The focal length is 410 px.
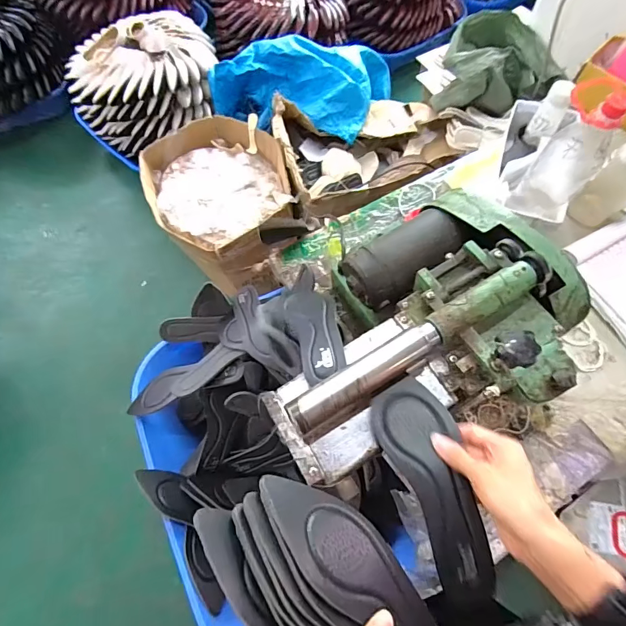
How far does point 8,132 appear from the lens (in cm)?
189.4

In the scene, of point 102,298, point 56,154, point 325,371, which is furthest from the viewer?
point 56,154

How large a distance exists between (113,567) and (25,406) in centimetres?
59.9

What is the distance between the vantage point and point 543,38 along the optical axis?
106.9 cm

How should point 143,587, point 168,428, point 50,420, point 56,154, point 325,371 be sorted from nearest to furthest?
point 325,371, point 168,428, point 143,587, point 50,420, point 56,154

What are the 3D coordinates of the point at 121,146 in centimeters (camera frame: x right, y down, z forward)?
(-72.1, -62.7, 154.7)

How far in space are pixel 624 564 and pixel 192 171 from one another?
4.739 feet

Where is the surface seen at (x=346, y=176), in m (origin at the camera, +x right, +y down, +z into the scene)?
(0.103, -0.415, 1.249)

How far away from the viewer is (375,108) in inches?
57.21

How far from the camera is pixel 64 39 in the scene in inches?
66.27

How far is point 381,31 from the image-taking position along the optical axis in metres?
1.744

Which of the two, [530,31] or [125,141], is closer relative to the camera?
[530,31]

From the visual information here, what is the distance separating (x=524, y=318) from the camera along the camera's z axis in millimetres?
485

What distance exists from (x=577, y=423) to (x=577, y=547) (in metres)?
0.396

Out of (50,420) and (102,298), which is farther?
(102,298)

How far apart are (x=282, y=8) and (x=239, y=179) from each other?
72.8cm

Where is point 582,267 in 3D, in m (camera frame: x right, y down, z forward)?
(0.480, -0.081, 0.731)

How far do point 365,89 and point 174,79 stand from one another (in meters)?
0.645

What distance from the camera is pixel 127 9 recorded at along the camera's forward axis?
162.7 cm

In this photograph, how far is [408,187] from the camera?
85.1 centimetres

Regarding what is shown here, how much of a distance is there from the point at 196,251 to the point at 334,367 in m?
0.813

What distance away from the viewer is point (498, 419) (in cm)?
64.6

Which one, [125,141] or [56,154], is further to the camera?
[56,154]
